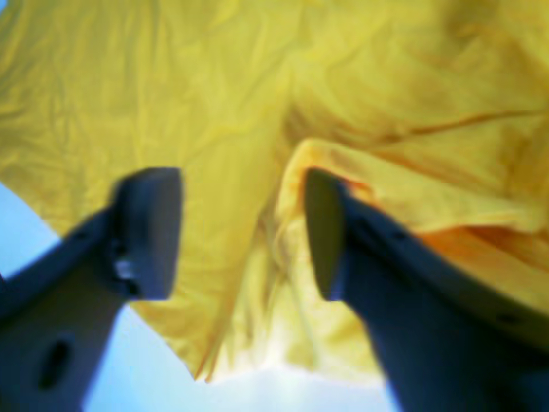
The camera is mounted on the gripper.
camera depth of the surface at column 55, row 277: 6.1 centimetres
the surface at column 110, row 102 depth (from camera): 27.4 centimetres
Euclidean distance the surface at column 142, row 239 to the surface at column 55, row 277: 2.5 centimetres
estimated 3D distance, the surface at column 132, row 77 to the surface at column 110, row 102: 3.2 centimetres
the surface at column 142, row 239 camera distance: 8.3 centimetres
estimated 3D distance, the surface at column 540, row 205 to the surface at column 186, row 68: 25.6 centimetres
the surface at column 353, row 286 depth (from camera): 9.1 centimetres
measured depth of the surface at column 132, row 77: 26.9 centimetres
